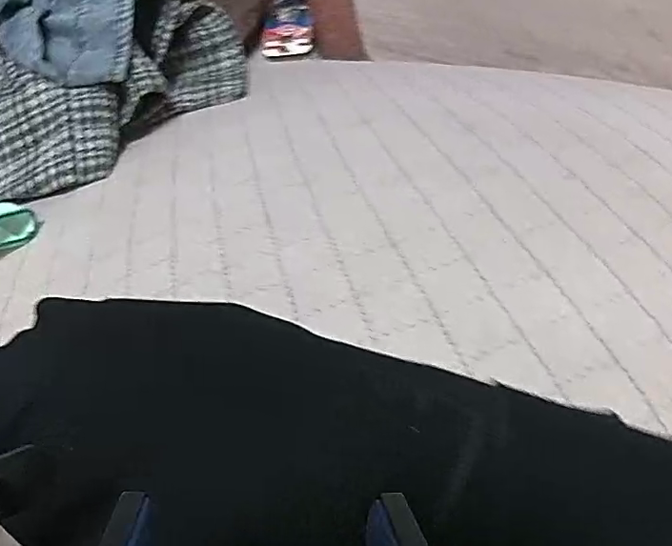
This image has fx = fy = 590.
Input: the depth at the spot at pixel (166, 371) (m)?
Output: 0.241
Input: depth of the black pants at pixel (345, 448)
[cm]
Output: 20.2
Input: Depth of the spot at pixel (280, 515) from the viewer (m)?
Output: 0.185
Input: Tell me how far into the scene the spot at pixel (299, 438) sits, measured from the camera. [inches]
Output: 8.2
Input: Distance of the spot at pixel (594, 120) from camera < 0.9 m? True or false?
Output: true
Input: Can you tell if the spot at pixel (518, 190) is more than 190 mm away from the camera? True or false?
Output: true
